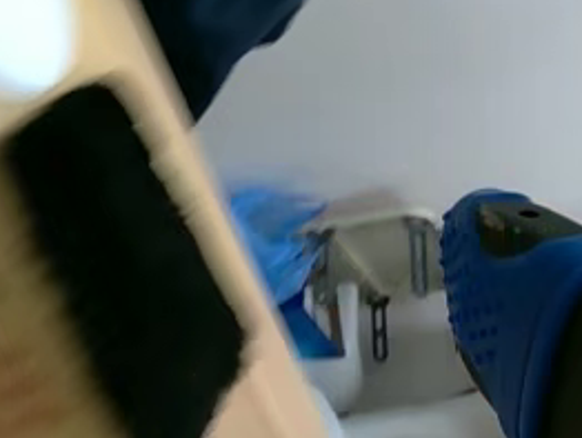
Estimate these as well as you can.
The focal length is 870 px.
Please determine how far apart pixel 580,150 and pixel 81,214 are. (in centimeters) 211.1 cm
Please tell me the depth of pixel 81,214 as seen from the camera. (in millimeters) 215 mm
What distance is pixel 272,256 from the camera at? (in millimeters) 1952 mm
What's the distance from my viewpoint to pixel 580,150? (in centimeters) 217.2 cm
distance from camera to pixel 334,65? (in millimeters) 1721 mm
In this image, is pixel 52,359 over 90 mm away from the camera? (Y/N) Y
